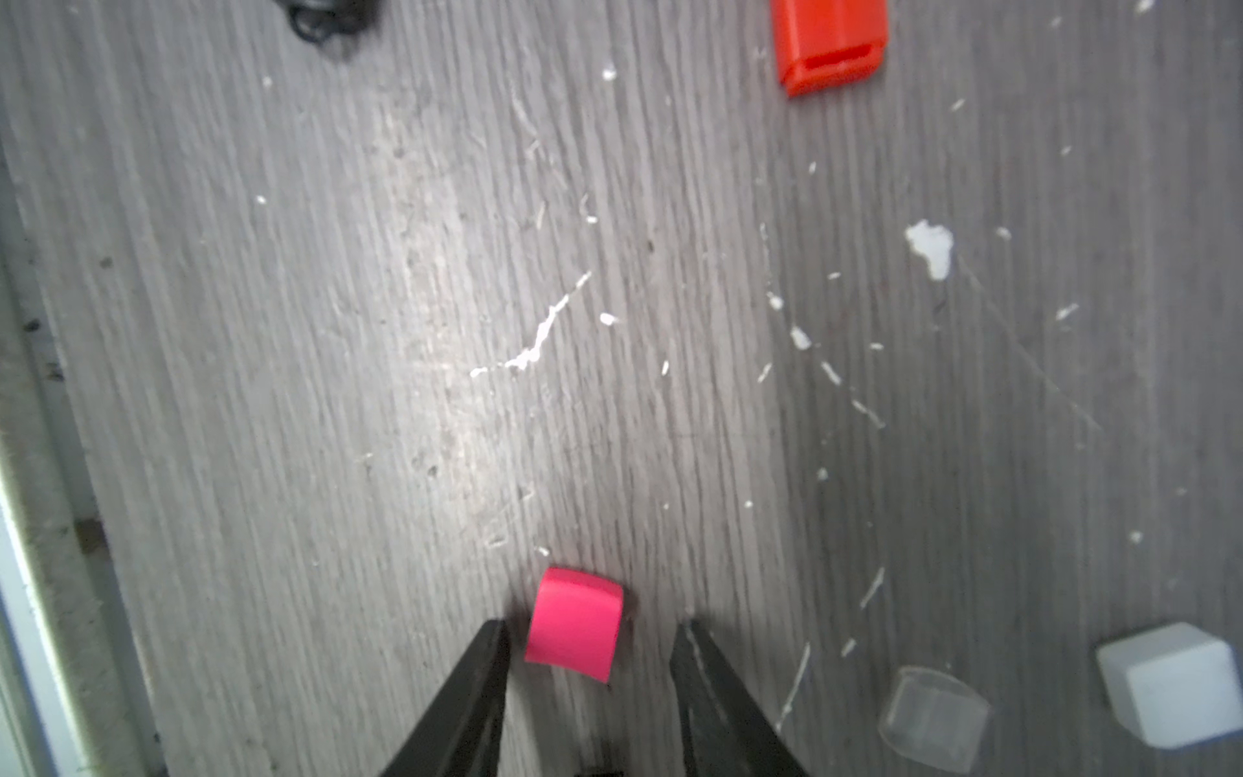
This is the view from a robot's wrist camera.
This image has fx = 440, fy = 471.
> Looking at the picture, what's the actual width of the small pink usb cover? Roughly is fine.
roughly 2 centimeters
